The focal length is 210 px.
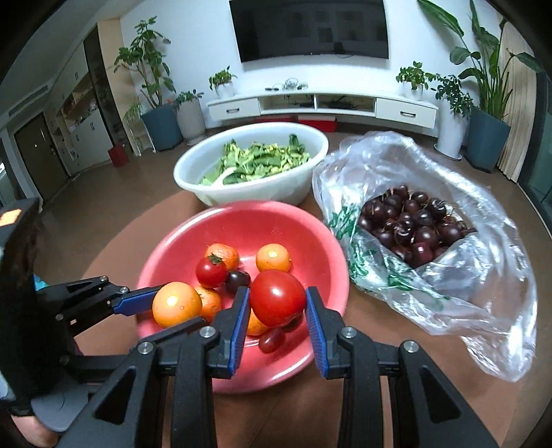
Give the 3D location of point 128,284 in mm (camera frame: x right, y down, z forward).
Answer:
(-217, 66, 248)

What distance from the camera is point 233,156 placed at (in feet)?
1.103

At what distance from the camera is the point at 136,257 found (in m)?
0.284

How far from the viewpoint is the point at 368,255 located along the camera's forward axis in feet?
0.586

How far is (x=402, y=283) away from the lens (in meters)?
0.148

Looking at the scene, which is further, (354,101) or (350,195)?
(354,101)

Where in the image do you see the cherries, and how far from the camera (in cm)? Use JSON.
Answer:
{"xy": [412, 226], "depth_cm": 20.3}

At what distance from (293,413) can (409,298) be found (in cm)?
13.8

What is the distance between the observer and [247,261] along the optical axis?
0.249 meters

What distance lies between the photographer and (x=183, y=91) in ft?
5.619

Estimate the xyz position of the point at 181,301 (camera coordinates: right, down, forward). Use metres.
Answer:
(-0.066, 0.043, 0.132)

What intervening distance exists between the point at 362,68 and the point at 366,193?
193.8 cm

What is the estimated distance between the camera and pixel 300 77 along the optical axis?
60.11 inches

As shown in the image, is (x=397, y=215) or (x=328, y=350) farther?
(x=397, y=215)

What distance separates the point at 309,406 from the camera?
13.6cm

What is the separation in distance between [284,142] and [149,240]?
0.294 metres

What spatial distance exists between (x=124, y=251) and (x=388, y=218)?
412 mm

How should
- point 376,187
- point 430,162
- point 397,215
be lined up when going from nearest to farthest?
point 430,162 < point 376,187 < point 397,215

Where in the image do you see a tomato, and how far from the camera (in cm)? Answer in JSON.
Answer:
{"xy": [277, 298], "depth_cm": 10.5}
